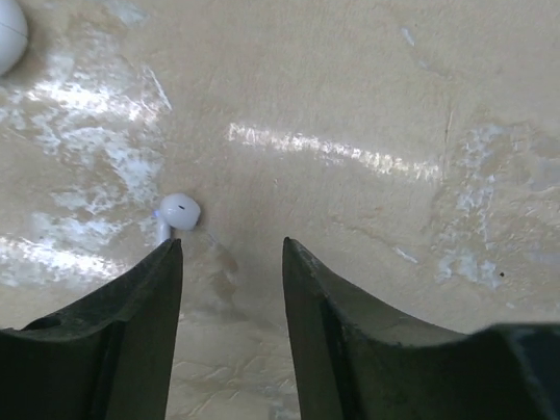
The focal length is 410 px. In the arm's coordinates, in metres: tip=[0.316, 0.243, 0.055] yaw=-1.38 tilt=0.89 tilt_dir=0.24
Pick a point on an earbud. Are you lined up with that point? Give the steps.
Earbud: pixel (179, 212)
Going straight down, the gripper lands at: (237, 238)
Error right in the picture: about -0.026 m
Error up in the picture: about 0.011 m
Picture right, in the arm's axes = (cos(yaw), sin(yaw)) = (cos(-1.38), sin(-1.38)) = (0.190, -0.982)
Picture up, in the arm's axes = (-sin(yaw), cos(yaw)) = (0.982, 0.190)
Move = error right * picture right + error up * picture up = -0.026 * (0.190, -0.982) + 0.011 * (0.982, 0.190) = (0.006, 0.028) m
New position = tip + move = (0.316, 0.243) + (0.006, 0.028) = (0.322, 0.271) m
Length of the move = sqrt(0.006^2 + 0.028^2) = 0.029 m
Lined up (within 0.02 m)? 0.029 >= 0.02, so no
